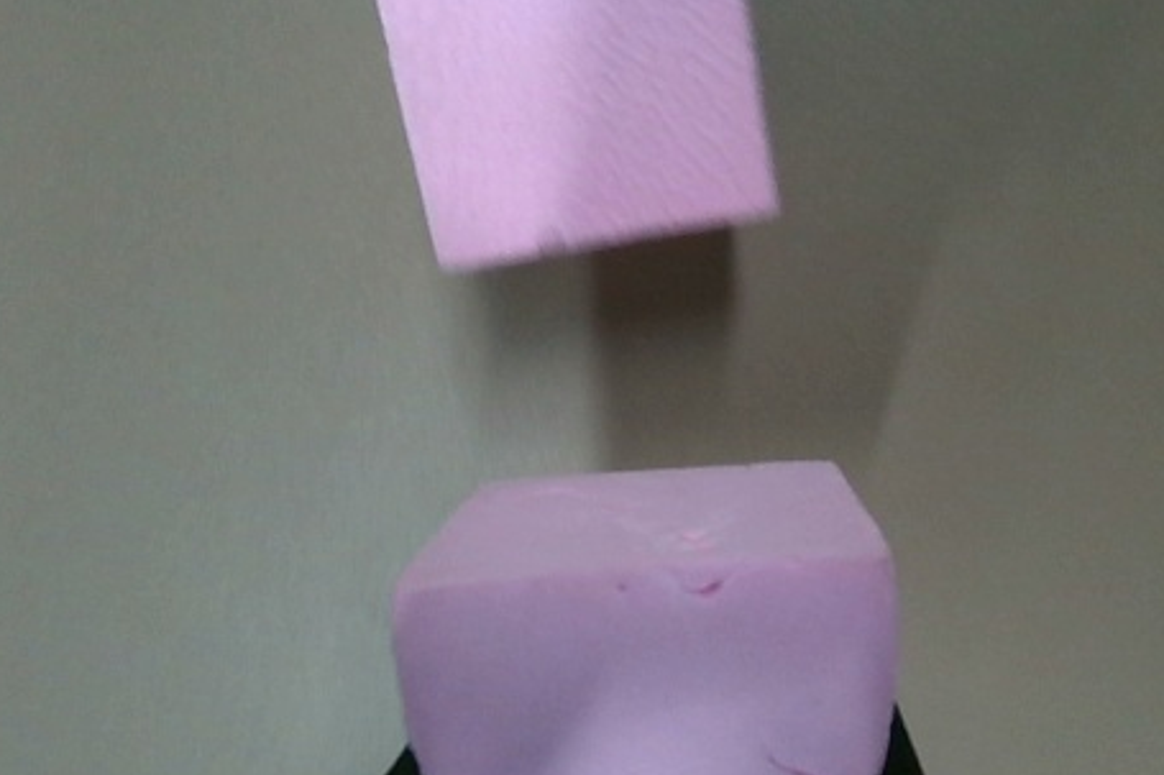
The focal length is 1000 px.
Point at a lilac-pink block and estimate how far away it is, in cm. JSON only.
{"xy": [566, 29], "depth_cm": 16.1}
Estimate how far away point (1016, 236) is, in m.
0.241
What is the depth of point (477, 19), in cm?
15.9
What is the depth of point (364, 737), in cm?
25.4
